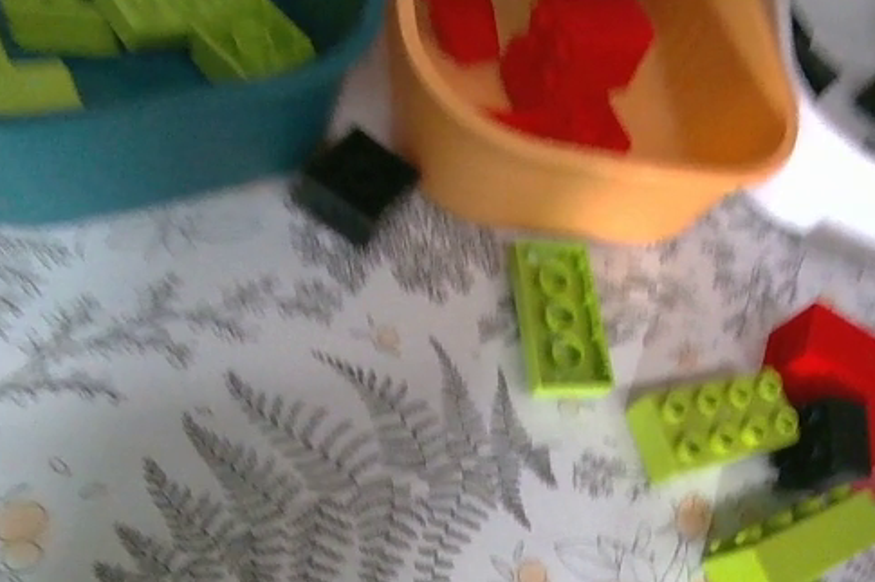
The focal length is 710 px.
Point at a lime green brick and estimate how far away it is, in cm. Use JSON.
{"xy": [778, 554], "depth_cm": 24.2}
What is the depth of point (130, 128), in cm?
19.0
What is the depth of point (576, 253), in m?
0.288
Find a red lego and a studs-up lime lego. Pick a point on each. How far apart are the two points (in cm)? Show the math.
Red lego: pixel (825, 355), depth: about 28.6 cm
Studs-up lime lego: pixel (690, 427), depth: about 26.4 cm
Difference across the image: about 6.7 cm
Depth difference = 28.6 - 26.4 = 2.2 cm
Distance = sqrt(difference across the image^2 + depth difference^2) = sqrt(6.7^2 + 2.2^2) = 7.1 cm
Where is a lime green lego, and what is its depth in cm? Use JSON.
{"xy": [556, 301], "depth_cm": 27.3}
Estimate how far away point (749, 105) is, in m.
0.300
